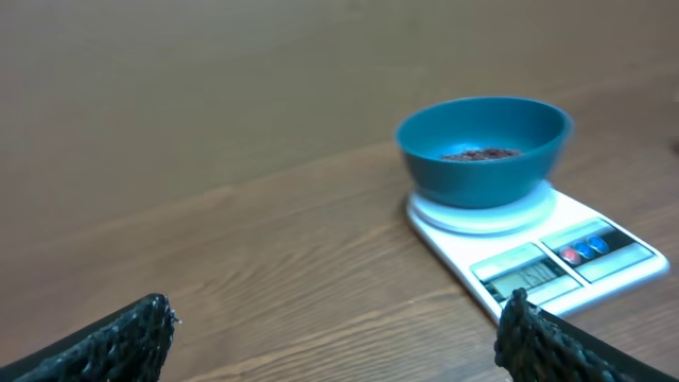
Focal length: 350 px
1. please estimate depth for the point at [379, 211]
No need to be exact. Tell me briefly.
The z-distance from the camera to the point at [379, 211] is 44 centimetres.
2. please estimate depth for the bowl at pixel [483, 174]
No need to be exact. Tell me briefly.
The z-distance from the camera to the bowl at pixel [483, 174] is 30 centimetres.
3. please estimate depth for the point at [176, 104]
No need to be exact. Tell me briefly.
The z-distance from the camera to the point at [176, 104] is 54 centimetres.
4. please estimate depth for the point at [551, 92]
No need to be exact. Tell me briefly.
The z-distance from the camera to the point at [551, 92] is 69 centimetres.
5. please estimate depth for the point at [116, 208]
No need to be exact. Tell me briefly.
The z-distance from the camera to the point at [116, 208] is 58 centimetres.
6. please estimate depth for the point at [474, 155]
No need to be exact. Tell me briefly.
The z-distance from the camera to the point at [474, 155] is 42 centimetres.
